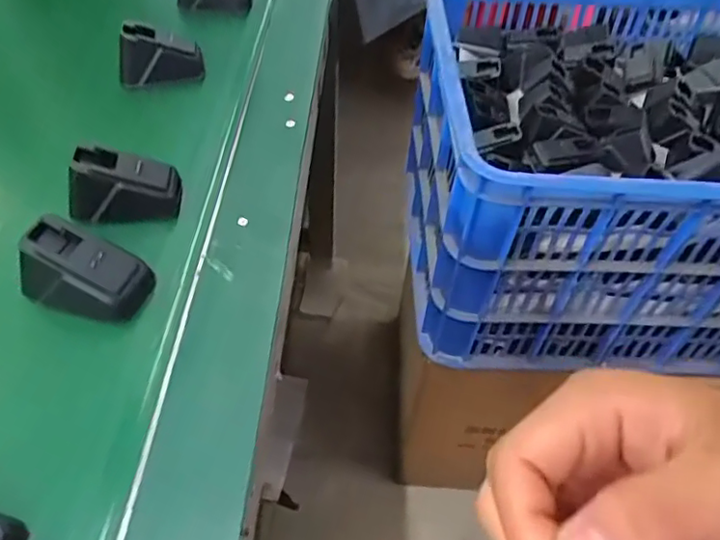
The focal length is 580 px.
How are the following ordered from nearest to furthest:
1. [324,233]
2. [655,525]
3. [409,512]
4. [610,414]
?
[655,525], [610,414], [409,512], [324,233]

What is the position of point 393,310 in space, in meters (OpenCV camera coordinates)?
(0.070, 0.085, 1.233)

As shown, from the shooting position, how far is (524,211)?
519 millimetres

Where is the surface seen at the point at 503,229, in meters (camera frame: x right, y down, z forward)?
(0.131, -0.037, 0.533)

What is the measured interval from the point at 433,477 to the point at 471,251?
21.49 inches

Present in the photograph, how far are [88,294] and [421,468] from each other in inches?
29.52

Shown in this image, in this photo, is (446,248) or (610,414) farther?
(446,248)

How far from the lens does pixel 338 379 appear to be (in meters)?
1.212

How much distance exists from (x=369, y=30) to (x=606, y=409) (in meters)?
0.813

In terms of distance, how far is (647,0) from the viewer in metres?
0.760

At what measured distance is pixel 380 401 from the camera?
4.010 feet

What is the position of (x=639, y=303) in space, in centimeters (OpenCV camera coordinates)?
(29.9, 3.6, 62.5)

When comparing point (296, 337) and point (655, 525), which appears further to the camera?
point (296, 337)

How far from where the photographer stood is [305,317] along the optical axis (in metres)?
1.208

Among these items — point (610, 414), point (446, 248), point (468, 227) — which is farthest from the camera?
point (446, 248)

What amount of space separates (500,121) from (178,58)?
324mm

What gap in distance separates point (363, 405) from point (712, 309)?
2.412ft

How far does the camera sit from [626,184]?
1.585 ft

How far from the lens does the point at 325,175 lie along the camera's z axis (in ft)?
3.633

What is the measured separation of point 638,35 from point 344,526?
84.5 centimetres

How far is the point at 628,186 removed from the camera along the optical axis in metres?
0.484

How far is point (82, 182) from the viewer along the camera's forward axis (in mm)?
369

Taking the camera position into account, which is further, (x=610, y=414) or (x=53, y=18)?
(x=53, y=18)
